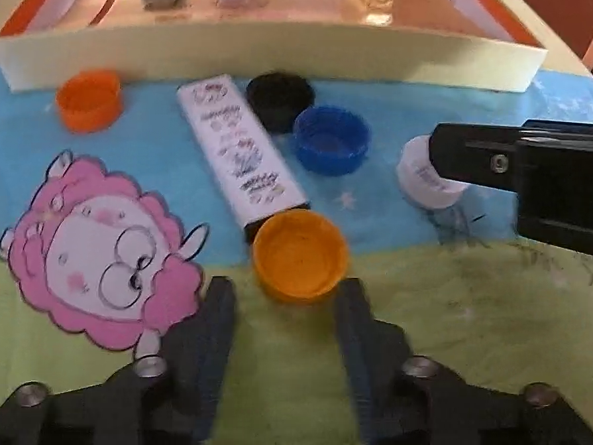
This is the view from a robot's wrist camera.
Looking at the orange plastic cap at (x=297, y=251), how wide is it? Roughly 3.1 cm
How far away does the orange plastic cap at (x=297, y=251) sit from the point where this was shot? Roughly 13.1 cm
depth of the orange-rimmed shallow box Roughly 17.3 cm
